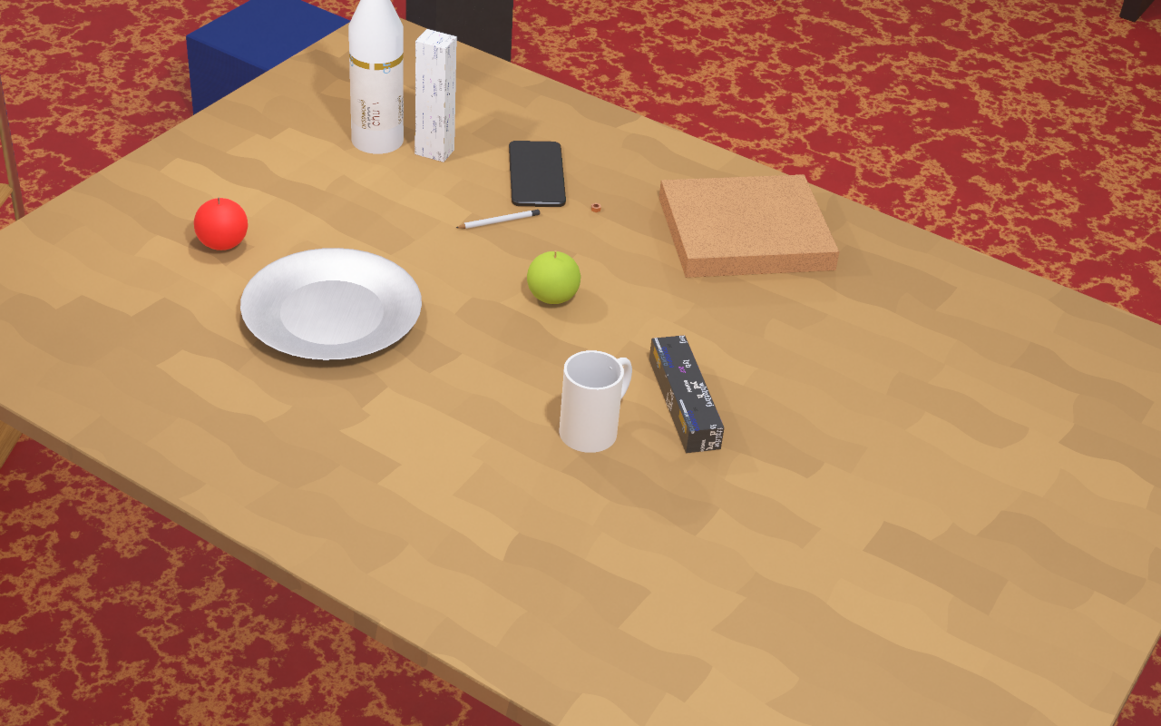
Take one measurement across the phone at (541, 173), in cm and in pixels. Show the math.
Real span ≈ 7.6 cm
Edge pixels: (510, 173), (562, 173)
Apparent span = 562 - 510 = 52 px
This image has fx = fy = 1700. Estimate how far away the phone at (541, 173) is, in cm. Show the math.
Depth = focal length · real span / apparent span = 1700 · 7.6 / 52 = 248.5 cm
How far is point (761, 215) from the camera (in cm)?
236.6
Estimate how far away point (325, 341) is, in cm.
214.4
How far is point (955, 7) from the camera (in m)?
4.53
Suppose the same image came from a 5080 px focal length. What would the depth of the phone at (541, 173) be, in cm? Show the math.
Depth = focal length · real span / apparent span = 5080 · 7.6 / 52 = 742.5 cm
